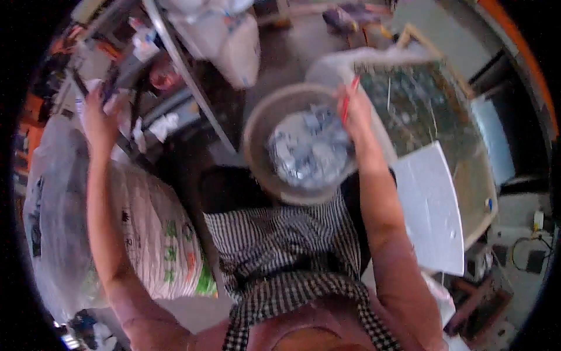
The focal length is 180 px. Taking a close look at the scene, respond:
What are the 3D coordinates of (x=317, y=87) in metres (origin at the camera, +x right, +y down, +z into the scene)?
(0.151, -0.506, 0.865)

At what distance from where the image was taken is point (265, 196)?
0.81m

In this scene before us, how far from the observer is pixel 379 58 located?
67.5 cm

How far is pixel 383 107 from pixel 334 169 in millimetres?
387

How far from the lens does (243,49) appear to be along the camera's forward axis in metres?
0.72

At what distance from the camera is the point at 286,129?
2.989 feet

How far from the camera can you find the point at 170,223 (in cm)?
63.4

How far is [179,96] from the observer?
67.7 centimetres

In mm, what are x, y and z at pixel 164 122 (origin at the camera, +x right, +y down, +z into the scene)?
(-568, -271, 646)

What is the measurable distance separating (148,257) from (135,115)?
0.72m

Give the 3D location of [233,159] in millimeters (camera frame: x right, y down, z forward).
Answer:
(-290, -111, 903)

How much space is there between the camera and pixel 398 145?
2.123 feet

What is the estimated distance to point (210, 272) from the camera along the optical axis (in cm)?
82.2

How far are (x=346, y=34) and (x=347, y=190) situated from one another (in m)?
1.21

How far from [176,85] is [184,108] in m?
0.18

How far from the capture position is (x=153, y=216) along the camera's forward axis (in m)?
0.54
